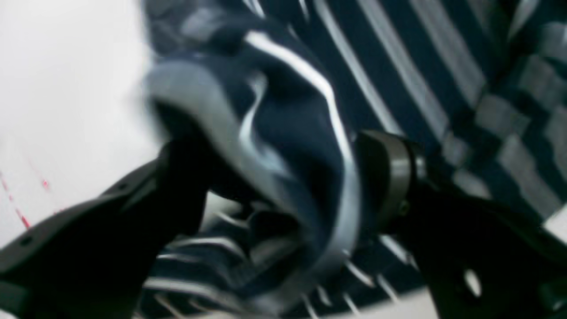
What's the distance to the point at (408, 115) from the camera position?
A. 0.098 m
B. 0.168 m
B

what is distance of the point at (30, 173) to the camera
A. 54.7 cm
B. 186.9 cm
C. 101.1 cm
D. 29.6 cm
D

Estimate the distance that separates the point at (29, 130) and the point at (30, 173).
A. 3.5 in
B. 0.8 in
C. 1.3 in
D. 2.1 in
D

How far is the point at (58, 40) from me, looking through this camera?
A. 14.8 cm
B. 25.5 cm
B

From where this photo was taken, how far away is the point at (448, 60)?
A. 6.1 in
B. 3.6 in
A

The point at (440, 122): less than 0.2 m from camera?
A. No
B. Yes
B

